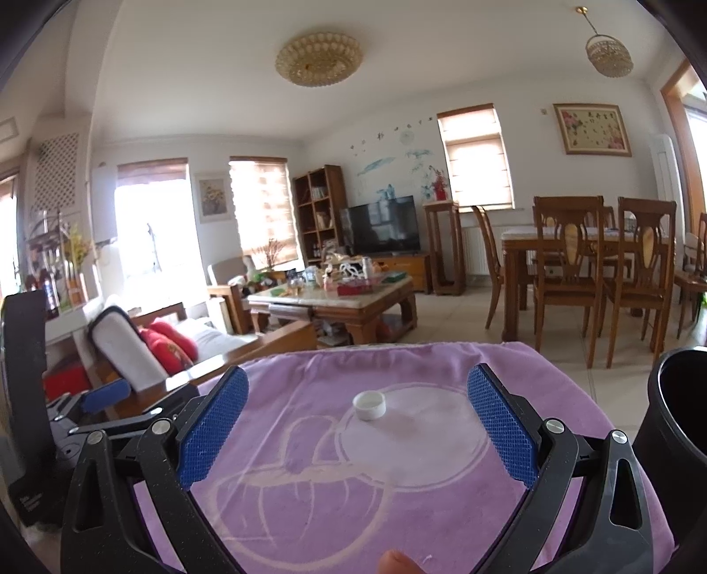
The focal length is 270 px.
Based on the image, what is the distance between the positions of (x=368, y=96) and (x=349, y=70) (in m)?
1.266

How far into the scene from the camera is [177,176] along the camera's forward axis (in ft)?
9.230

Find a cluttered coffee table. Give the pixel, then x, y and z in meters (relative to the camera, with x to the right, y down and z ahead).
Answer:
(336,300), at (-0.129, 0.038, 1.922)

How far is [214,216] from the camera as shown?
3257mm

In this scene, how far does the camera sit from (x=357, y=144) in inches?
150.88

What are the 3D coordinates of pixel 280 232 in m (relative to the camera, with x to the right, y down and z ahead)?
(-1.155, -0.983, 4.125)

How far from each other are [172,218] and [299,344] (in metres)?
2.915

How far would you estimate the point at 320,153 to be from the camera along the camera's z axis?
4286 mm

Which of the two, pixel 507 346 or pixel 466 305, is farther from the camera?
pixel 466 305

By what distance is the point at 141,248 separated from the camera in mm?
2475

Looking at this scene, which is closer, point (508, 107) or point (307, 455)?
point (307, 455)

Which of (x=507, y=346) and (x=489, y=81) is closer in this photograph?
(x=507, y=346)

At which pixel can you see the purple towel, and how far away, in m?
(397,508), 0.150 m

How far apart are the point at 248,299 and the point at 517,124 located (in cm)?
371.6

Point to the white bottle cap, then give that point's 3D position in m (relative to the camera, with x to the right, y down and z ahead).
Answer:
[370, 405], at (0.017, 0.117, 0.275)

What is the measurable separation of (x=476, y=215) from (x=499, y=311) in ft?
3.179

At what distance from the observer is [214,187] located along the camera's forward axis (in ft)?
10.631

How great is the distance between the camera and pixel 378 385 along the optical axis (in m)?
0.325

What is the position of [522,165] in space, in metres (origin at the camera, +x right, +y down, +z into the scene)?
(2.041, -1.572, 2.589)

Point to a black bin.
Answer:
[675,424]

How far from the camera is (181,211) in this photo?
2.884 metres
